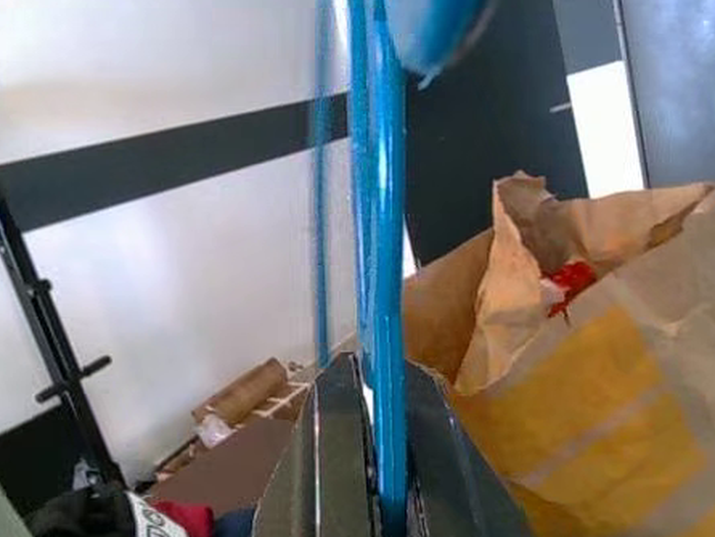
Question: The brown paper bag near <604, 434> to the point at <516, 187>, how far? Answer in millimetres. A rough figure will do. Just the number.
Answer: 208

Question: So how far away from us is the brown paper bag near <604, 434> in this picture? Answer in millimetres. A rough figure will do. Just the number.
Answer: 268

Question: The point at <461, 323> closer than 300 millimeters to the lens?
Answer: no

